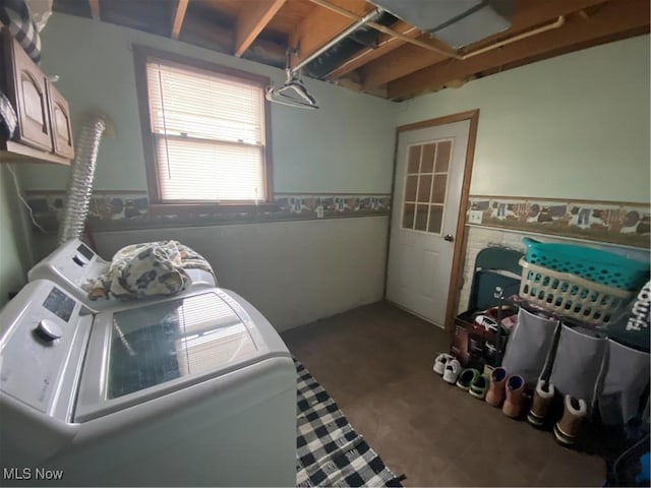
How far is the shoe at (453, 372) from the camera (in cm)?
203.5
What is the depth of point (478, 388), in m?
1.898
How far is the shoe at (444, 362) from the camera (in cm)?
214.3
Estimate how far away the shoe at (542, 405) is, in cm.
163.3
